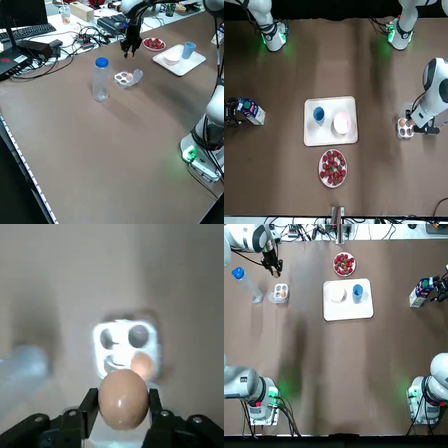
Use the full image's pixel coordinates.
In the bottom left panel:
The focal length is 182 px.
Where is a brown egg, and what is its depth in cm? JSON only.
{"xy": [123, 403], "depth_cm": 13.0}
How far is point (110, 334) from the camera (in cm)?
31.0
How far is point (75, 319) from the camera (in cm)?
32.4
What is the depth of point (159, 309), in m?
0.31
